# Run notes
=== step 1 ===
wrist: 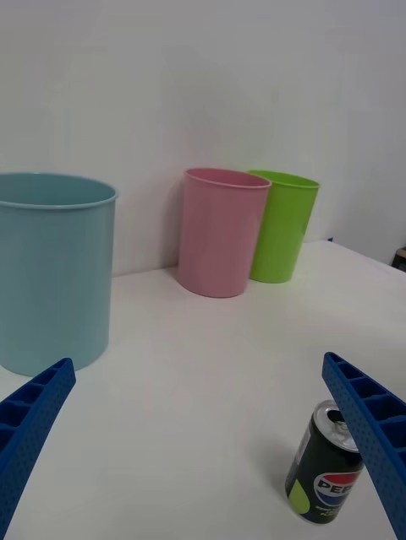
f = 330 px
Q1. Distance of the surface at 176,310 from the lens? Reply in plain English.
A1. Approximately 600 millimeters.

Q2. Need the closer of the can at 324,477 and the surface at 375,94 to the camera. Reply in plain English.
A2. The can at 324,477 is closer to the camera.

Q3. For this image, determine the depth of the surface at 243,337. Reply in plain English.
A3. The surface at 243,337 sits about 553 millimeters away.

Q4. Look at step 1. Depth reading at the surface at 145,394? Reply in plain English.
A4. That's 414 millimeters.

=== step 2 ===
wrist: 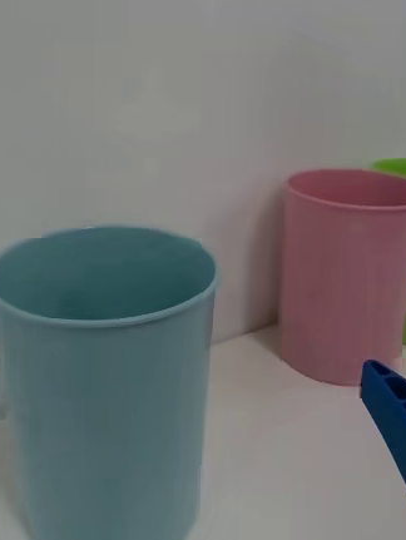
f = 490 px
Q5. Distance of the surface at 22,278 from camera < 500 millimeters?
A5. Yes

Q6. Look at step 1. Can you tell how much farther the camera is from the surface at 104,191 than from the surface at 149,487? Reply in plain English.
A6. My estimate is 131 millimeters.

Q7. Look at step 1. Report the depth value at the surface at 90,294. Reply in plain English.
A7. The camera is 399 millimeters from the surface at 90,294.

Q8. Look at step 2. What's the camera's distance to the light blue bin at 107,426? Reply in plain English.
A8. Depth: 315 millimeters.

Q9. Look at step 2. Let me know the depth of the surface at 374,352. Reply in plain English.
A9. Around 585 millimeters.

